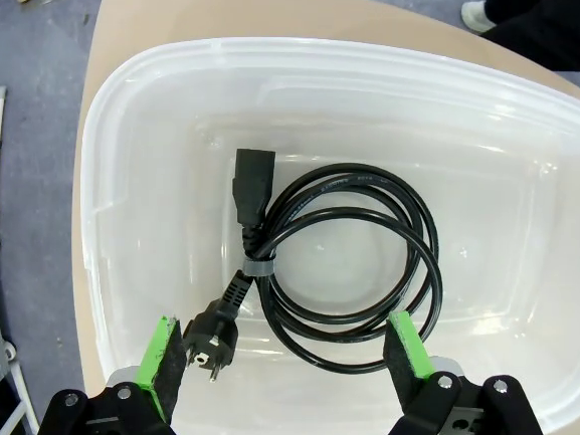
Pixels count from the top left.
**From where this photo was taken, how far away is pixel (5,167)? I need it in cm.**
Maybe 103.9 centimeters.

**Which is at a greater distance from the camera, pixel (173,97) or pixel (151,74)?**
Pixel (173,97) is further away.

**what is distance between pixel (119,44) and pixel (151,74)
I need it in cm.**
About 13.3 centimeters.

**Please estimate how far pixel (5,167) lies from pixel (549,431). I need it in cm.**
I'd say 153.8 centimeters.

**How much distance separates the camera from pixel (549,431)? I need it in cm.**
Close to 17.8 centimeters.

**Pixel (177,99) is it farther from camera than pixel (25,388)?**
no

